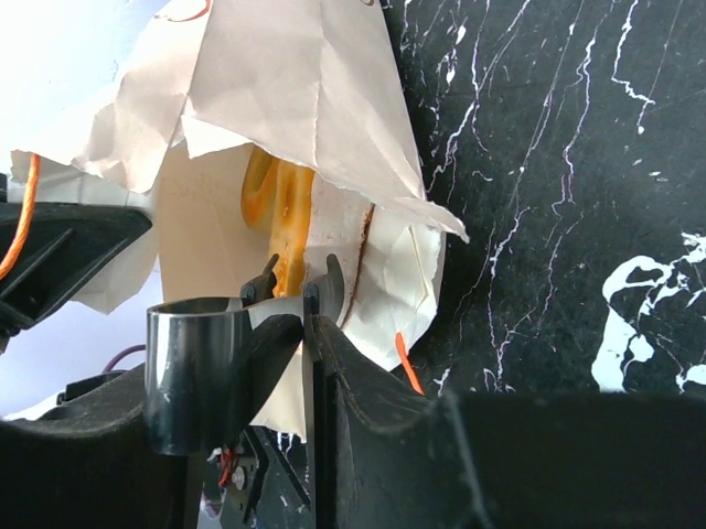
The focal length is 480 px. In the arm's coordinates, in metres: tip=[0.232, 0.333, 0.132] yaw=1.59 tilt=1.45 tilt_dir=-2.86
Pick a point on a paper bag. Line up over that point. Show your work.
Paper bag: pixel (265, 74)
Going straight down, the gripper lands at: (520, 357)
Offset right in the picture ≈ 0.003 m
Offset up in the picture ≈ 0.101 m
Picture right, in the arm's axes = (cos(yaw), sin(yaw)) = (cos(1.59), sin(1.59)) = (-0.019, 1.000)
Picture up, in the arm's axes = (-sin(yaw), cos(yaw)) = (-1.000, -0.019)
Move = offset right × picture right + offset up × picture up = 0.003 × (-0.019, 1.000) + 0.101 × (-1.000, -0.019) = (-0.101, 0.001) m
Goal = tip + move = (0.232, 0.333) + (-0.101, 0.001) = (0.131, 0.334) m
Length of the move = √((-0.101)² + 0.001²) = 0.101 m
Lined up before the move (within 0.02 m)? 0.101 ≥ 0.02, so no
